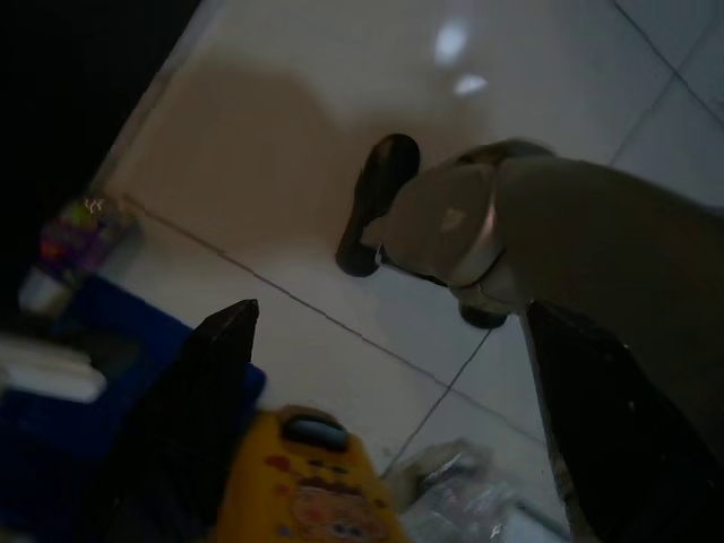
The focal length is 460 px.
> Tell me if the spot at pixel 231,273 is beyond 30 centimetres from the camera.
Yes
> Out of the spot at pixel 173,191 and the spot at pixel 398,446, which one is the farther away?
The spot at pixel 398,446
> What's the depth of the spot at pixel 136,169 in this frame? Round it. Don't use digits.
Fifty-four centimetres
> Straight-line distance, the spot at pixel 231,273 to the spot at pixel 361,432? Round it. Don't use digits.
Thirty-two centimetres
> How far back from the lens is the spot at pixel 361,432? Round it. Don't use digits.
Seventy-two centimetres
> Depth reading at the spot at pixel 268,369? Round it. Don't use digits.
Sixty-four centimetres
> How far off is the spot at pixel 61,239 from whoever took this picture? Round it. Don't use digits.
Forty-nine centimetres
